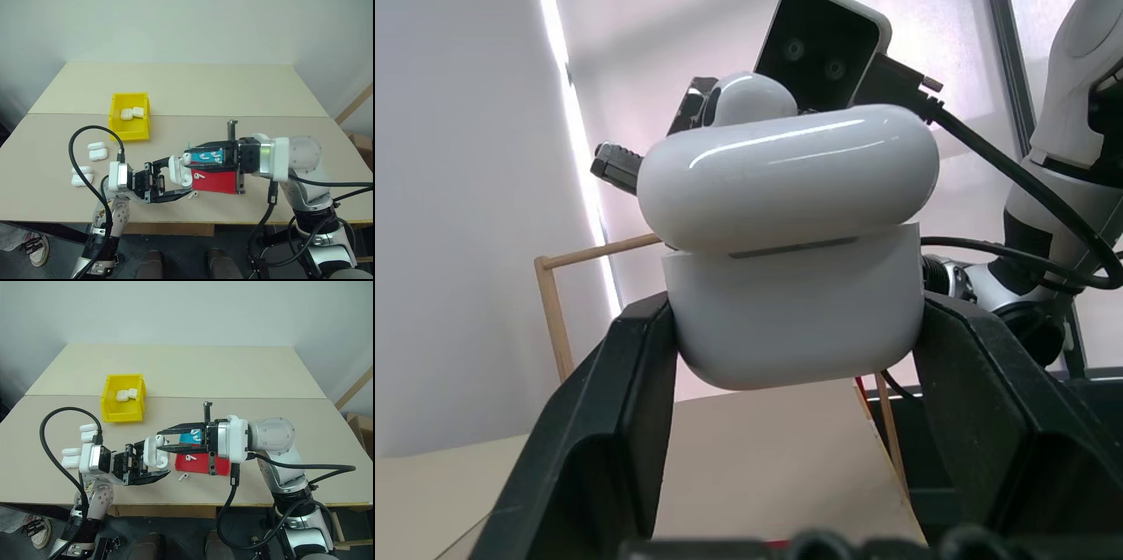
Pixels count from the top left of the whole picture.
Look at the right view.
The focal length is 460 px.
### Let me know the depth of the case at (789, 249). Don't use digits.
Eighty-four millimetres

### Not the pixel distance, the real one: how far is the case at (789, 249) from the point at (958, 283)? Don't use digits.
Two hundred forty-seven millimetres

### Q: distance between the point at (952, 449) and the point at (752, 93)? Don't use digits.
Eighty-five millimetres

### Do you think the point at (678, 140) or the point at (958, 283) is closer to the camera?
The point at (678, 140)

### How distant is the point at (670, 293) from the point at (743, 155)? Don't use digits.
Thirty-two millimetres

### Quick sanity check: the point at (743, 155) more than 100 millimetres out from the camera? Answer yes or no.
No

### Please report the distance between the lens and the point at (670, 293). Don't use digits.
Ninety millimetres

